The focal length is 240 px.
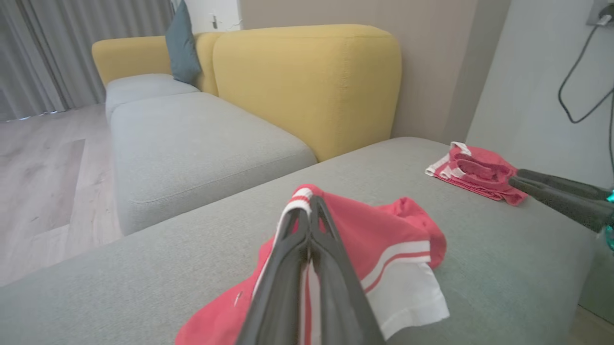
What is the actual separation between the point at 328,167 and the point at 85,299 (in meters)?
0.484

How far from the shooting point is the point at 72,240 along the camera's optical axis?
0.877m

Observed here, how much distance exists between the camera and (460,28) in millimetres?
645

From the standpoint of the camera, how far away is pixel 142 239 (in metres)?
0.385

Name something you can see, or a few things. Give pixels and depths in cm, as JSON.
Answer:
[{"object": "garment", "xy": [383, 230], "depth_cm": 16.0}]

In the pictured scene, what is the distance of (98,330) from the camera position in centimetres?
25.3

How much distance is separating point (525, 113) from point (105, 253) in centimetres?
120.5

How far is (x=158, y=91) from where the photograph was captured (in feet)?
4.816

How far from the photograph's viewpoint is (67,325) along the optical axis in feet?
0.848

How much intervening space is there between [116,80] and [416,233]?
266.4cm

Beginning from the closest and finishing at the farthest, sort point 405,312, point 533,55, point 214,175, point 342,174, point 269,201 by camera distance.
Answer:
point 405,312 < point 269,201 < point 342,174 < point 214,175 < point 533,55

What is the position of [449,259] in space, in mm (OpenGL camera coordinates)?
(205, -111, -333)

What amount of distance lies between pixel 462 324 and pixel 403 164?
1.229 feet

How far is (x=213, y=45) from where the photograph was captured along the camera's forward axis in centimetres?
142.9

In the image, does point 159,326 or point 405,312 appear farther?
point 159,326

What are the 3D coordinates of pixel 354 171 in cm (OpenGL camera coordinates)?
(11.0, 2.6, -54.5)

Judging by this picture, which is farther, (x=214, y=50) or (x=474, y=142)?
(x=214, y=50)

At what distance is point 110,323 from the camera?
26.0 centimetres
